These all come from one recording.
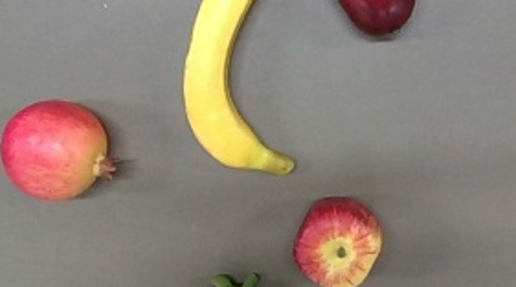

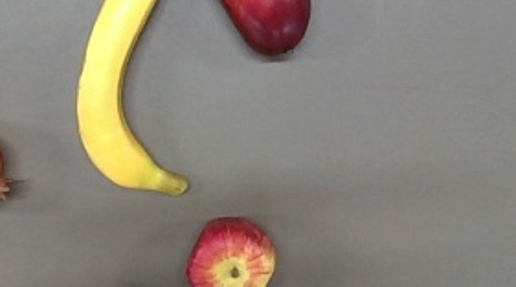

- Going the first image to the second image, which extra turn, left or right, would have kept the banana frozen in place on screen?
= left
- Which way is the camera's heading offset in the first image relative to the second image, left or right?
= left
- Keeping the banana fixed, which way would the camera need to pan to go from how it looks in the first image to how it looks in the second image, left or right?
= right
